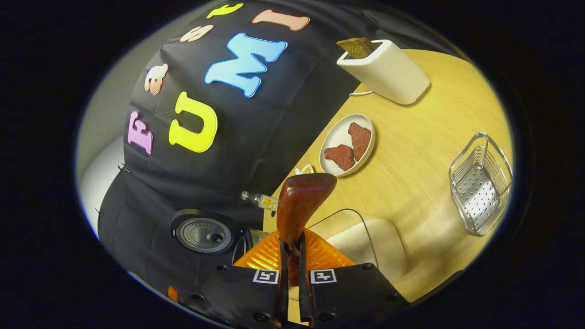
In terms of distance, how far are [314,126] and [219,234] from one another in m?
0.676

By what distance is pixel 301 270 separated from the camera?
68 millimetres

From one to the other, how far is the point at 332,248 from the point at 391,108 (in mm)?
412

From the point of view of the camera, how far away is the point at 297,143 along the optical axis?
0.750 m

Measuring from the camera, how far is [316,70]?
1.744ft

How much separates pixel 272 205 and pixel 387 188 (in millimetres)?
475

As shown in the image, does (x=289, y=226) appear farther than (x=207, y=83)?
No

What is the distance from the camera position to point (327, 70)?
0.529m

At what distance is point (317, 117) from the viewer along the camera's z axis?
676 millimetres

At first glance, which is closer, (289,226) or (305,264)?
(305,264)

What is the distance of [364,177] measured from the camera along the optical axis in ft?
1.069

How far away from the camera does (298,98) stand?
618 millimetres

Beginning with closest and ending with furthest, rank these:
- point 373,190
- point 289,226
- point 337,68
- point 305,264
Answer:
point 305,264
point 289,226
point 373,190
point 337,68

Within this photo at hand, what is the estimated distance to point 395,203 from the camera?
0.224 metres

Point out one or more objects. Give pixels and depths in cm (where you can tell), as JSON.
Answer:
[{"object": "clear glass dish", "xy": [365, 237]}, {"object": "wooden spoon", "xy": [300, 206], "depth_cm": 8.5}, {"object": "white toaster", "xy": [385, 71], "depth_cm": 17.7}, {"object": "cooker lid", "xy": [202, 234], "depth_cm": 37.5}, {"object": "small bottle", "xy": [260, 200], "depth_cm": 59.1}, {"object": "white plate", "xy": [347, 144], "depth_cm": 42.7}]

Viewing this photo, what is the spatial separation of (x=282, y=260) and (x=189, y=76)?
90.4cm

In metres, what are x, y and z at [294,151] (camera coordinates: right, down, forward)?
(0.000, -0.094, 0.772)

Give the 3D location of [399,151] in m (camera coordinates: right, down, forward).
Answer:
(0.229, -0.039, 0.260)
